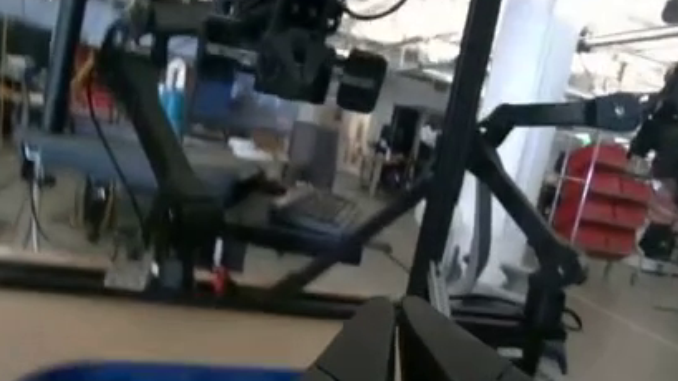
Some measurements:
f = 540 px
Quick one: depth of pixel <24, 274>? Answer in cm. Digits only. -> 70.9
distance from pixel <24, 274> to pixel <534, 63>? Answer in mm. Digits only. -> 4309
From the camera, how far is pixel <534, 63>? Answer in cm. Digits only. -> 435.9
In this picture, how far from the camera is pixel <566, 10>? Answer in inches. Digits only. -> 169.4
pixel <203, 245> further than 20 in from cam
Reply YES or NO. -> YES
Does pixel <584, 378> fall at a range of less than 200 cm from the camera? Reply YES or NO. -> NO
